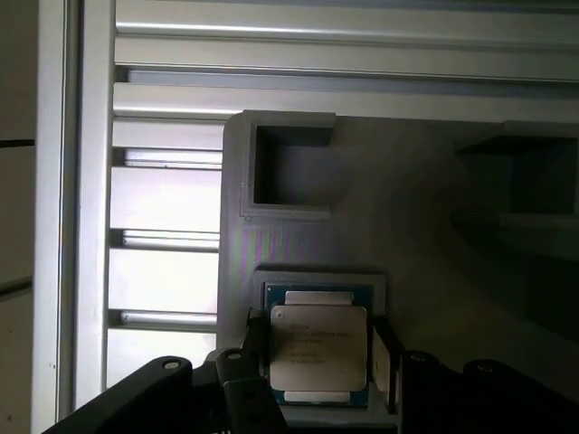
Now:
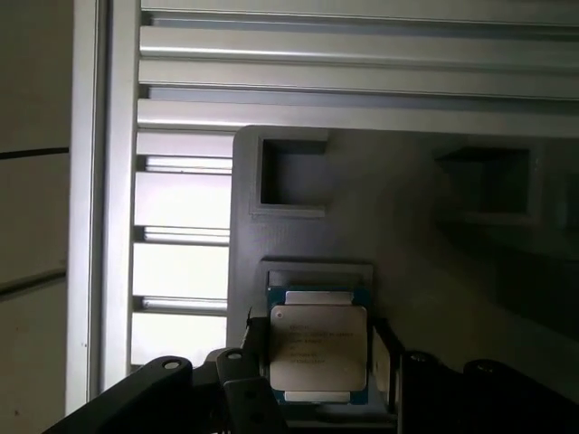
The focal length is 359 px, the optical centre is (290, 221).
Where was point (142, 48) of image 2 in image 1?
[119, 24]
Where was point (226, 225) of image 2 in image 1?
[216, 228]
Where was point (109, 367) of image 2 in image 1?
[80, 390]
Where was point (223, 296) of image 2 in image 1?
[212, 309]
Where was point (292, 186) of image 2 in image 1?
[292, 183]
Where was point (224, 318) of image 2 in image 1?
[212, 334]
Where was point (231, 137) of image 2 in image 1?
[221, 127]
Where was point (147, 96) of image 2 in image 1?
[126, 80]
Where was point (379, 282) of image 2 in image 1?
[392, 294]
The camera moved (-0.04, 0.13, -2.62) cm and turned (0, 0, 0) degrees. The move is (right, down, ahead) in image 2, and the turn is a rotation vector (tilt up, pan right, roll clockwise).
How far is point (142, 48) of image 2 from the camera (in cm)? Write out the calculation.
Match in image 1: (119, 24)
Lens distortion: small
Corrected for the turn = (119, 24) rotated by (0, 0, 0) degrees = (119, 24)
Parallax in y = 24 - 48 = -24 px
Pixels from centre = 24 - 221 = -197 px
Depth = (focal length · move down - pixels from centre · move ahead) / parallax = (359 · 0.13 - (-197) · (-2.62)) / (-24) = (46.67 - 516.14) / (-24) = -469.47 / (-24) = 19.6 cm
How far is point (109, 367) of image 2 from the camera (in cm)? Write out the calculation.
Match in image 1: (80, 390)
Lens distortion: small
Corrected for the turn = (80, 390) rotated by (0, 0, 0) degrees = (80, 390)
Parallax in x = 80 - 109 = -29 px
Pixels from centre = 80 - 290 = -210 px
Depth = (focal length · move right - pixels from centre · move ahead) / parallax = (359 · (-0.04) - (-210) · (-2.62)) / (-29) = (-14.36 - 550.2) / (-29) = -564.56 / (-29) = 19.5 cm
